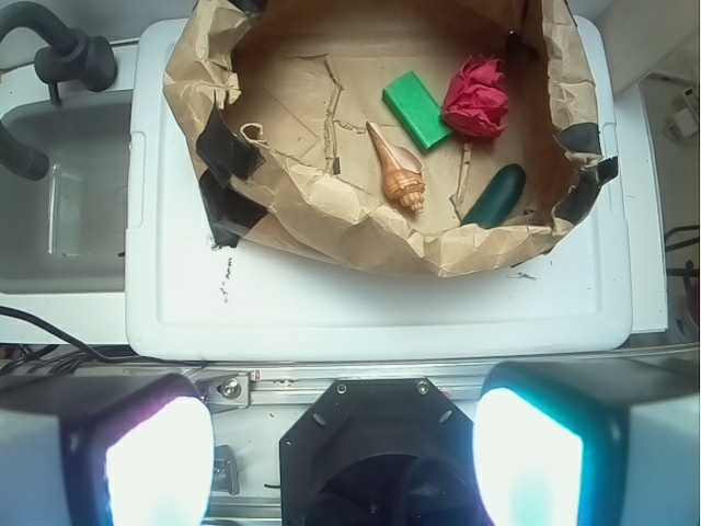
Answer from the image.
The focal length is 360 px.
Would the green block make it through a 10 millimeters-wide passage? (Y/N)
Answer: N
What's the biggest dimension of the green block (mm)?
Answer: I'd say 62 millimeters.
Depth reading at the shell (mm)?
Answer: Somewhere near 267 millimeters.
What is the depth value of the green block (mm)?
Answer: The depth is 285 millimeters.
